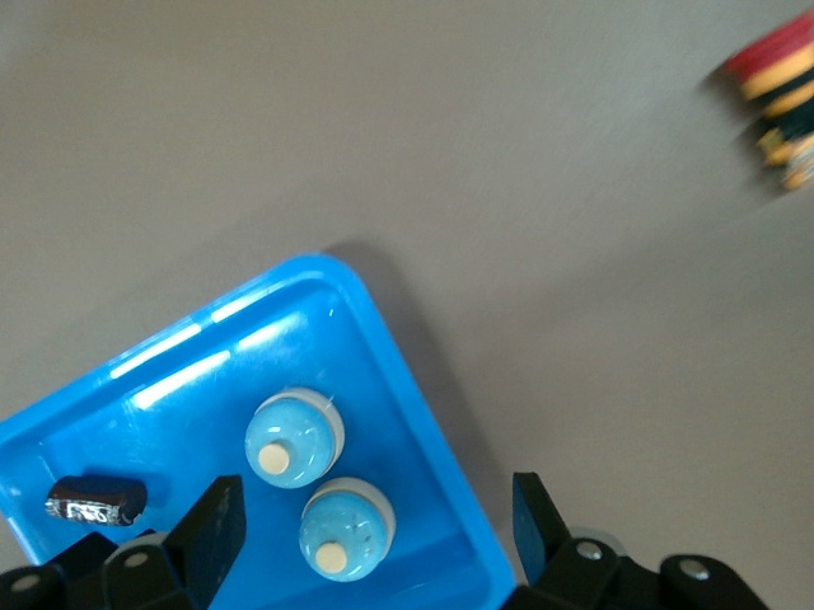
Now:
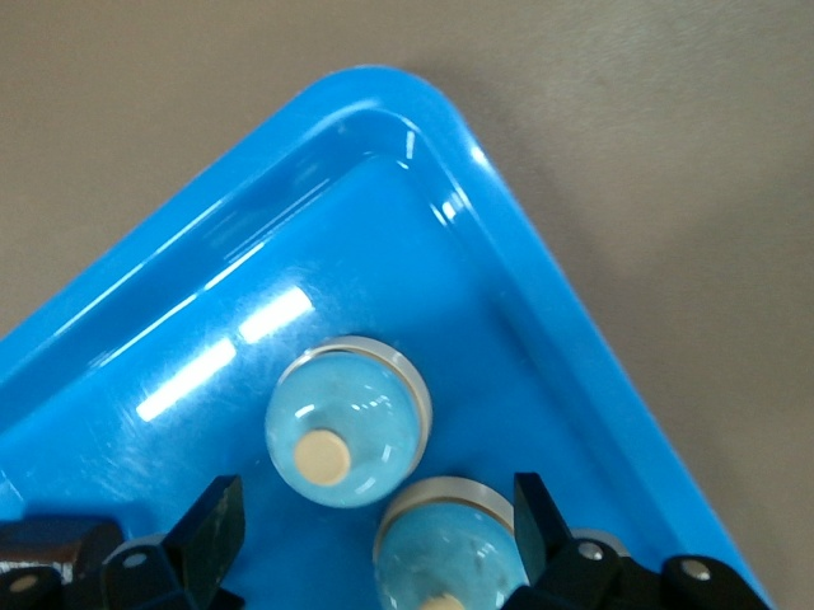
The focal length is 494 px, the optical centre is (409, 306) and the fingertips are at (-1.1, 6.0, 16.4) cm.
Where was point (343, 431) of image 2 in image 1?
[288, 446]
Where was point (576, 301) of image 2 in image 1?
[417, 392]
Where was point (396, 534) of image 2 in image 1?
[314, 507]
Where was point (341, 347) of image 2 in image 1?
[293, 395]
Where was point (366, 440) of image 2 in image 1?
[301, 451]
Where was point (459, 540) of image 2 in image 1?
[349, 515]
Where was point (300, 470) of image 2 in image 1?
[261, 465]
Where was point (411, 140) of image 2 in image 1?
[339, 294]
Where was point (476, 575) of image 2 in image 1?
[354, 534]
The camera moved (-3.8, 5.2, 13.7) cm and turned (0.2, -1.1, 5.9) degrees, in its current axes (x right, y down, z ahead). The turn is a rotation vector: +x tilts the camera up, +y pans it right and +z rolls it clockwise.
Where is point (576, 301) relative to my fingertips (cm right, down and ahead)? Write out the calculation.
In image 1: (417, 392)
Lens distortion: small
Corrected for the turn = (417, 392) rotated by (-0.2, 1.1, -5.9) degrees = (435, 392)
Parallax in x = 435 - 576 = -141 px
Pixels from centre = 435 - 409 = 26 px
Depth = (focal length × move right - pixels from centre × move ahead) / parallax = (494 × (-3.8) - 26 × 13.7) / (-141) = (-1877.2 - 356.2) / (-141) = -2233.4 / (-141) = 15.8 cm
Right of the camera = (x - centre x) × depth / focal length = (576 - 409) × 15.8 / 494 = 5.3 cm
Down from the camera = (y - centre y) × depth / focal length = (301 - 306) × 15.8 / 494 = -0.2 cm
From the fingertips = (right, down, depth) - fingertips = (5.3, -0.2, 15.8) - (-1.1, 6.0, 16.4) = (6.4, -6.2, -0.6) cm
Between the fingers? no
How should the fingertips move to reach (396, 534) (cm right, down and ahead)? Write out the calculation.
In image 1: (314, 507)
Lens distortion: small
Corrected for the turn = (314, 507) rotated by (-0.2, 1.1, -5.9) degrees = (345, 517)
Parallax in x = 345 - 396 = -51 px
Pixels from centre = 345 - 409 = -64 px
Depth = (focal length × move right - pixels from centre × move ahead) / parallax = (494 × (-3.8) - (-64) × 13.7) / (-51) = (-1877.2 - (-876.8)) / (-51) = -1000.4 / (-51) = 19.6 cm
Right of the camera = (x - centre x) × depth / focal length = (396 - 409) × 19.6 / 494 = -0.5 cm
Down from the camera = (y - centre y) × depth / focal length = (534 - 306) × 19.6 / 494 = 9.0 cm
From the fingertips = (right, down, depth) - fingertips = (-0.5, 9.0, 19.6) - (-1.1, 6.0, 16.4) = (0.6, 3.0, 3.2) cm
Between the fingers? no
